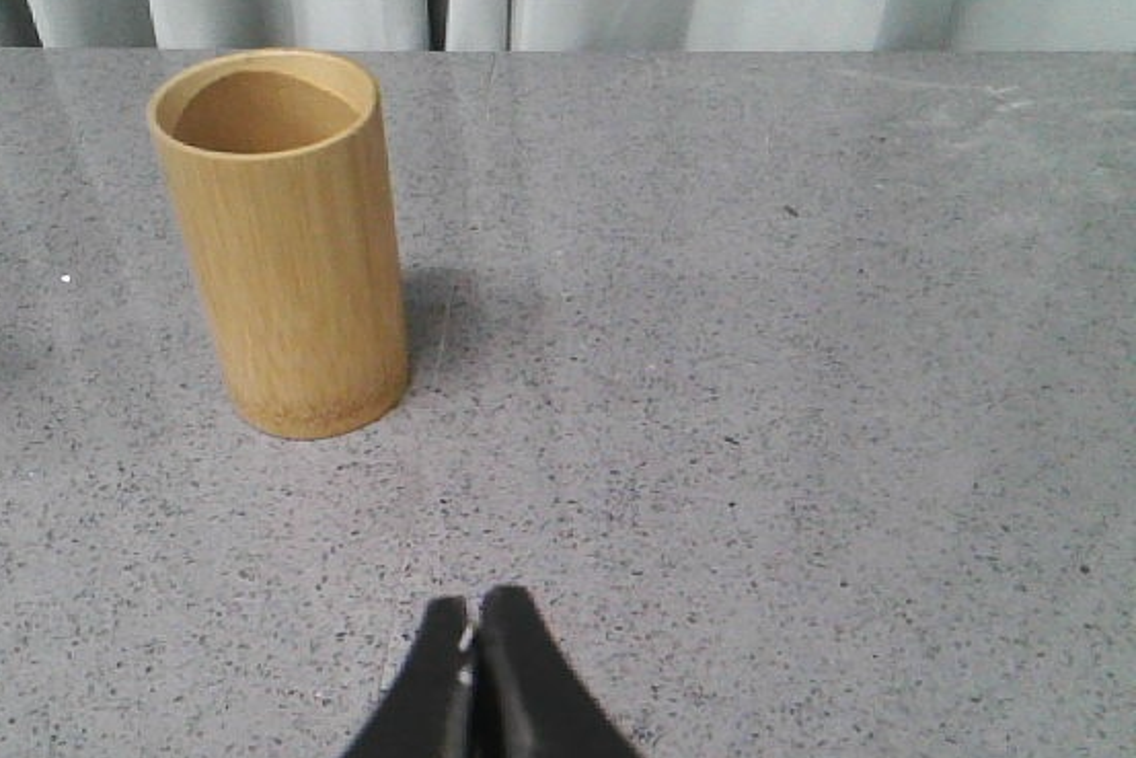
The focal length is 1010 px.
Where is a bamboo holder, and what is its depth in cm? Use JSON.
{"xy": [266, 159], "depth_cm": 32.1}
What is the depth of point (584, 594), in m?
0.35
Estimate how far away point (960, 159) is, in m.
0.55
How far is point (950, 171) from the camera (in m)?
0.54
